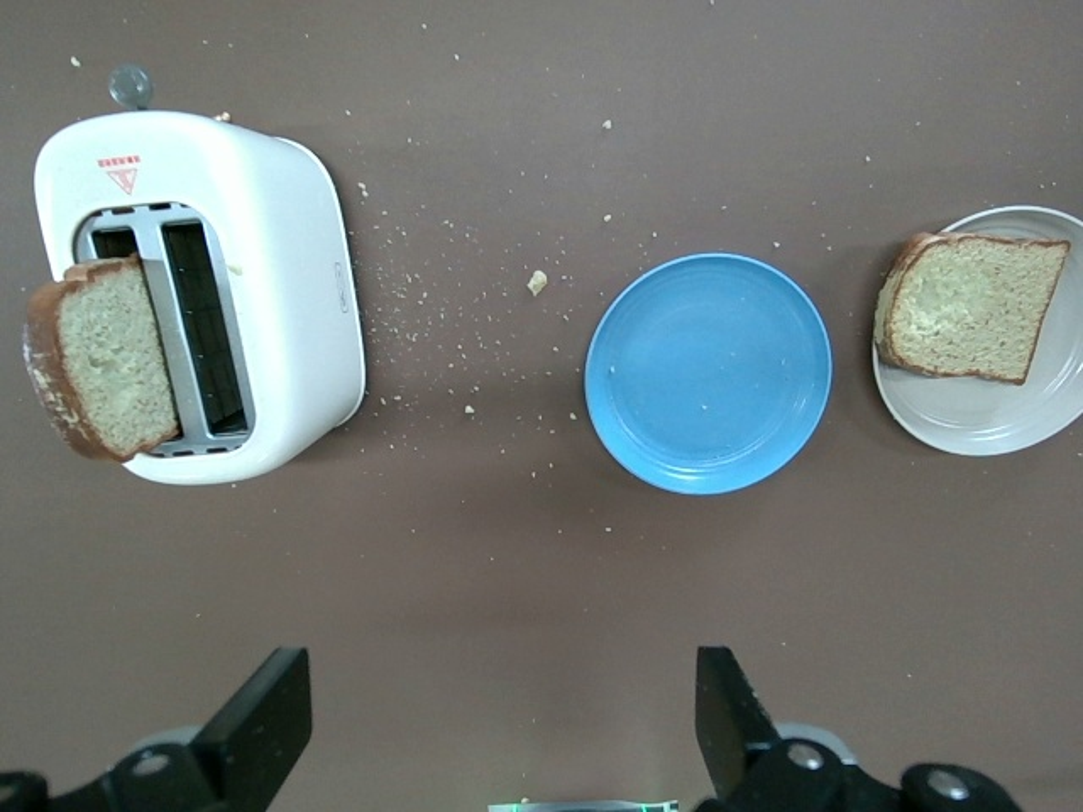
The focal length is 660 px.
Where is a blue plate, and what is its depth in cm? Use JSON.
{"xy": [708, 359], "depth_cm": 54.0}
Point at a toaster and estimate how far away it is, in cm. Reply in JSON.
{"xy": [227, 210], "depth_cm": 36.8}
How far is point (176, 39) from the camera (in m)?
0.49
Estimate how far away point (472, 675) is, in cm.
63.1
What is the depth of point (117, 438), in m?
0.35
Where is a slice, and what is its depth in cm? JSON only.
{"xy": [92, 342], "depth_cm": 34.2}
